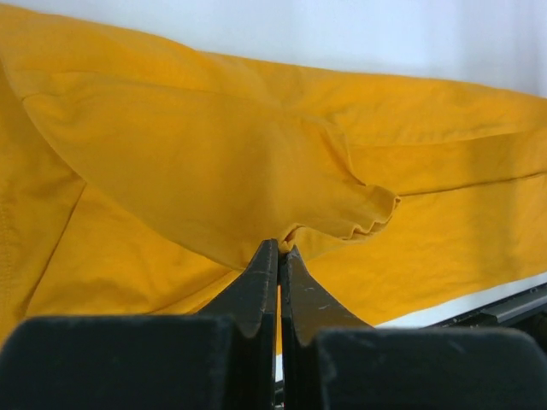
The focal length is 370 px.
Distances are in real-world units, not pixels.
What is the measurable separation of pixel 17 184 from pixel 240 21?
0.19 meters

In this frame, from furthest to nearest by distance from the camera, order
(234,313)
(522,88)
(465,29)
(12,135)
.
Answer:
(522,88) → (465,29) → (12,135) → (234,313)

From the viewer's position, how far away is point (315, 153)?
0.30 meters

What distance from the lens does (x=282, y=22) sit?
0.30 meters

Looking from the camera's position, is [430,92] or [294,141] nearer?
[294,141]

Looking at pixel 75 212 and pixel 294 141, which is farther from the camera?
pixel 294 141

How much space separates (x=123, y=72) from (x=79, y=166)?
6.6 centimetres

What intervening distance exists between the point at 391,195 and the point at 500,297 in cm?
26.6

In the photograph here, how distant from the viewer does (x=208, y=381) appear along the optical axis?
3.0 centimetres

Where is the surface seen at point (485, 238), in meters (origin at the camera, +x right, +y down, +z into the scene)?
(0.247, 0.039, 0.426)

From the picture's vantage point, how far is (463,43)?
1.313 ft

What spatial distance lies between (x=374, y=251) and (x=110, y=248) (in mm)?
230

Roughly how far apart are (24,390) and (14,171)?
0.765 ft

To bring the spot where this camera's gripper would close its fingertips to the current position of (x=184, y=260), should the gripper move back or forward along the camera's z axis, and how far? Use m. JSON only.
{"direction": "forward", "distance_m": 0.118}

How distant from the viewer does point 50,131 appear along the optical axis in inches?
8.43

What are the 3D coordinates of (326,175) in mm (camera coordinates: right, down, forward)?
(42, -24, 298)

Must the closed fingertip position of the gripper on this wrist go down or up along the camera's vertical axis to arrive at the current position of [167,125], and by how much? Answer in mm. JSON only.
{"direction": "up", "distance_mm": 72}

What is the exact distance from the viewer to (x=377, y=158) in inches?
13.69

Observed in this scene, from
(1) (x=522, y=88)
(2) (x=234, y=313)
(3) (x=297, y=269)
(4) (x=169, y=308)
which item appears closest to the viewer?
(2) (x=234, y=313)

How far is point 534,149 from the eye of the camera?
0.47 m

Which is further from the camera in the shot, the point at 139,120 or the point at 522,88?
the point at 522,88

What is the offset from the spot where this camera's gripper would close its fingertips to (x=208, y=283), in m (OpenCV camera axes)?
(-0.050, 0.039, 0.127)

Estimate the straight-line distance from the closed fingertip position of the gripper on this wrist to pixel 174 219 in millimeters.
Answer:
110

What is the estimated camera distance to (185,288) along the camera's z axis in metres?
0.27

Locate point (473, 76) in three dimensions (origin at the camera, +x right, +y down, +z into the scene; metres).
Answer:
(0.226, -0.145, 0.410)

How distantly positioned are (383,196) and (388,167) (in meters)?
0.06

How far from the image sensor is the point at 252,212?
0.790 feet
